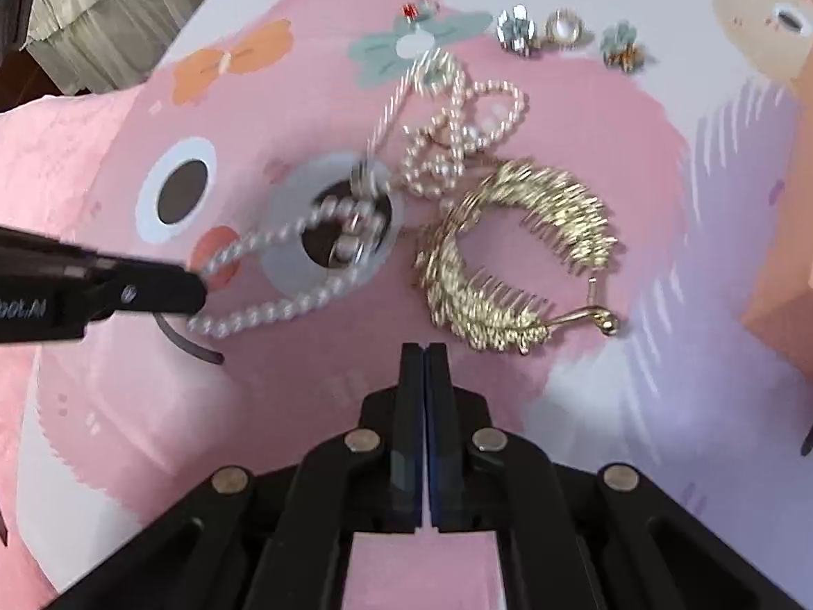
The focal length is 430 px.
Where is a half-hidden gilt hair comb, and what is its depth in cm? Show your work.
Position in the image: (482, 309)
Endpoints: (418, 279), (612, 236)
Size in the image = √((612 − 418)² + (279 − 236)²) = 199 px
Actual size ≈ 7.4 cm
Depth = focal length × actual size ÷ size in the image = 430 × 7.4 ÷ 199 = 16.0 cm
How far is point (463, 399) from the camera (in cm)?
9.3
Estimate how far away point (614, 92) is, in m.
0.169
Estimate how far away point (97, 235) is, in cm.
22.6
